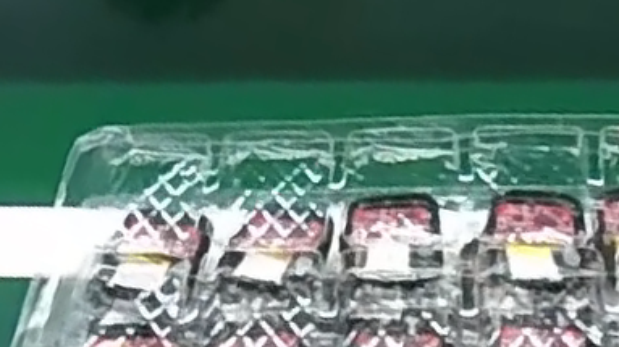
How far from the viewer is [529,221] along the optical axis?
389mm

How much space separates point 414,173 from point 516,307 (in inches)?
2.75

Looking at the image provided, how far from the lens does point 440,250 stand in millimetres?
388

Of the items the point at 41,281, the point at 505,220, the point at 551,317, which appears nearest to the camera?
the point at 551,317

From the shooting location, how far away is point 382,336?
357mm

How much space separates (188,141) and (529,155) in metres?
0.137

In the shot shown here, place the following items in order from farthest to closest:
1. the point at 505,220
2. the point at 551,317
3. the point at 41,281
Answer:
the point at 41,281
the point at 505,220
the point at 551,317

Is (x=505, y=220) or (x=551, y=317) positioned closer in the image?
(x=551, y=317)

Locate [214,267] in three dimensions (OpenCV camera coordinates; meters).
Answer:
(-0.036, 0.036, 0.394)

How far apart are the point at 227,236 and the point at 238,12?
35.72 inches

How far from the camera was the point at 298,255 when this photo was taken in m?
0.391

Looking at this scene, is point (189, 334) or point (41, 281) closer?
point (189, 334)

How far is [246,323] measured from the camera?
14.36 inches

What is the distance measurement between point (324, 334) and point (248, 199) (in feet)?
0.224

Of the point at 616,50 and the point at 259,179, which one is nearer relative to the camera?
the point at 259,179

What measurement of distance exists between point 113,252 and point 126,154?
0.137ft

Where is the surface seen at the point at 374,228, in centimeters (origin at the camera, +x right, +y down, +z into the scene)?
(2.5, 2.1, 39.2)

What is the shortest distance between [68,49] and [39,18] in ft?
0.161

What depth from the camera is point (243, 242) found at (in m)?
0.395

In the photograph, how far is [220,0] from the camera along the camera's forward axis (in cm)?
126.7

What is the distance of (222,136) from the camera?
0.409 meters

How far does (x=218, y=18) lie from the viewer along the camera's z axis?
1.274 meters

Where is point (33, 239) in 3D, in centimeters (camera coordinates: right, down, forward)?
(-13.5, 3.2, 50.6)
